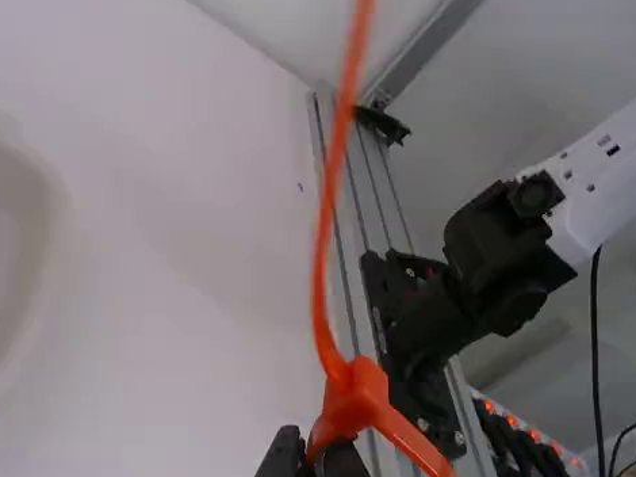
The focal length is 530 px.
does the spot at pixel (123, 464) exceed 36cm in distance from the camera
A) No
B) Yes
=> A
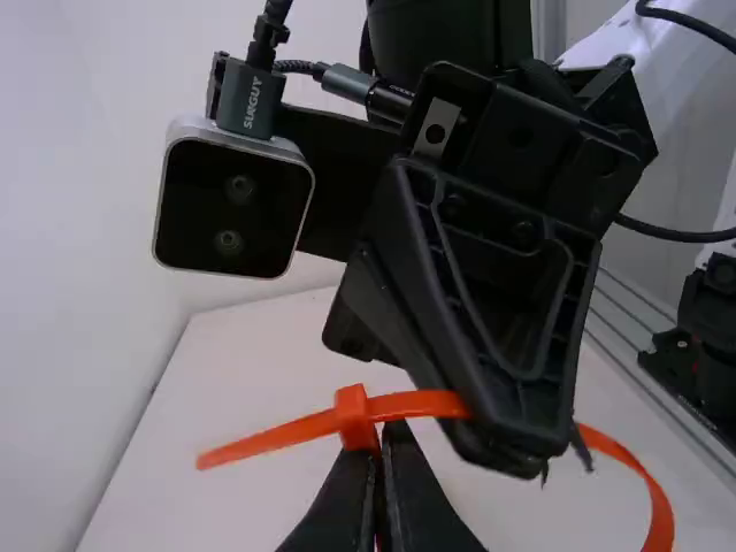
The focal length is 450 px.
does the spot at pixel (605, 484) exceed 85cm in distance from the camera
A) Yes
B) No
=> B
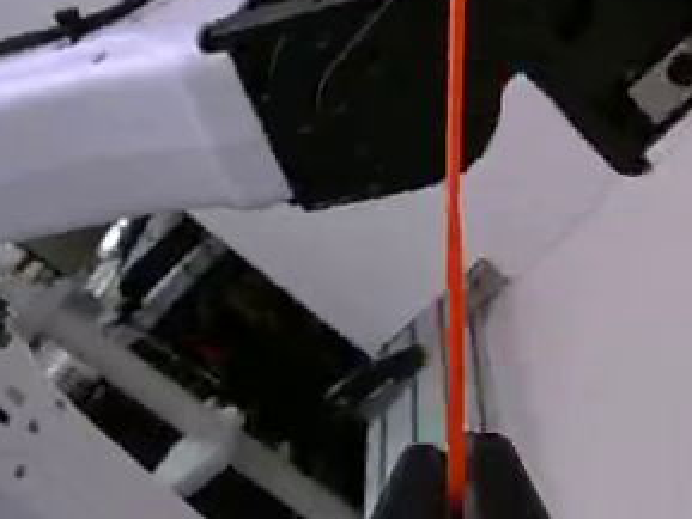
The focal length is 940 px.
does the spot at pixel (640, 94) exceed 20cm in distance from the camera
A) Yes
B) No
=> B
